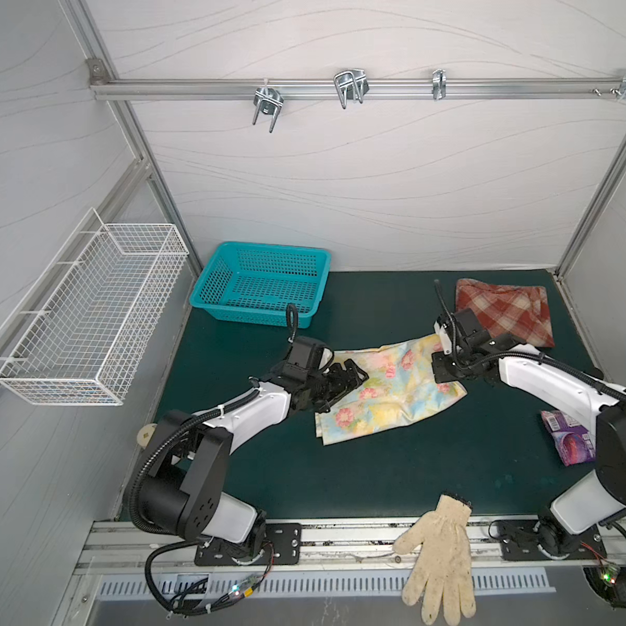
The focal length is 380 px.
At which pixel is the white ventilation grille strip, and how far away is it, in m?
(485, 580), 0.720 m
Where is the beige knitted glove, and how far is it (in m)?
(441, 573), 0.719 m
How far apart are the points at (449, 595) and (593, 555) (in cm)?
29.4
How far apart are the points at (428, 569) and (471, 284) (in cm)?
75.5
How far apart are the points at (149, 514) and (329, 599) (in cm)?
43.3
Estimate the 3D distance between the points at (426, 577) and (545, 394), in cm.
43.3
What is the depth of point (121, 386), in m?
0.601
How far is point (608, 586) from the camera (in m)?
0.741
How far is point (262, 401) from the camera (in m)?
0.586
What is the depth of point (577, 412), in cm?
51.8
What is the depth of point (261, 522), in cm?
66.9
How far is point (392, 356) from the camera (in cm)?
99.6
